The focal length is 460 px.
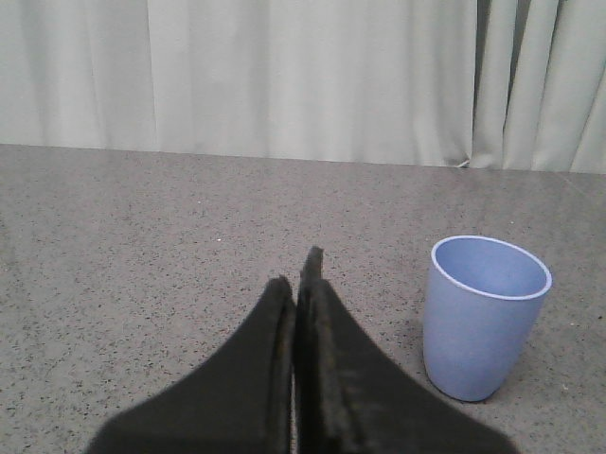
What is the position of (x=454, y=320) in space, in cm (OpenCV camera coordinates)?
(10.1, 7.7, 31.4)

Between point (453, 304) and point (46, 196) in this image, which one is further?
point (46, 196)

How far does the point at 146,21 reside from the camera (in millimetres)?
689

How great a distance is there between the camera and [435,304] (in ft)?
1.079

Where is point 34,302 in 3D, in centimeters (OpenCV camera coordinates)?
(-24.4, 8.7, 42.4)

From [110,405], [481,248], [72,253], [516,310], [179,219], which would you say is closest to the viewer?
[516,310]

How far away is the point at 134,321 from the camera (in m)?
0.408

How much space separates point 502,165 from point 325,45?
36.6 centimetres

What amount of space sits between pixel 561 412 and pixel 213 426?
374 mm

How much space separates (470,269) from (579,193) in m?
0.469

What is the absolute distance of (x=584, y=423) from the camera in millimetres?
337

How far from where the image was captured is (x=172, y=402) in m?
0.061

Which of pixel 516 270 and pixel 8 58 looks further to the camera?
pixel 8 58

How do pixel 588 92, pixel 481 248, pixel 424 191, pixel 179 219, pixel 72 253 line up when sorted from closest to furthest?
pixel 481 248 < pixel 72 253 < pixel 179 219 < pixel 424 191 < pixel 588 92

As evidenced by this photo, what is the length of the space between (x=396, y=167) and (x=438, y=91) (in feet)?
0.455

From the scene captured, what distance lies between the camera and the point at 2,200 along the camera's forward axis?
59.8cm

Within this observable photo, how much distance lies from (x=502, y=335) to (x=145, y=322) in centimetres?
28.7

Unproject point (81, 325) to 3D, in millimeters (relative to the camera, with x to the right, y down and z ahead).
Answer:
(-189, 102, 399)

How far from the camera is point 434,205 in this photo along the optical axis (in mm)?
656

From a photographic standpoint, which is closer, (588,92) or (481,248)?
(481,248)

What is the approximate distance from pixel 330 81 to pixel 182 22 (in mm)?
239

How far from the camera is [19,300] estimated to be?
42.4 cm

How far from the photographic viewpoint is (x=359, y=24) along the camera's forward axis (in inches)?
27.35
